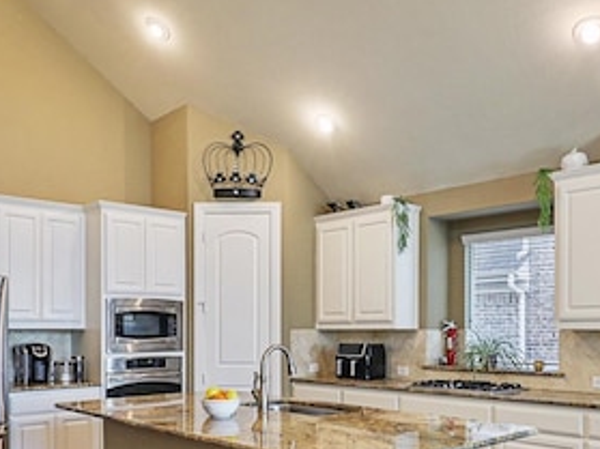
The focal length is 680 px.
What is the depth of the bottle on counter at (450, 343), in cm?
547.7
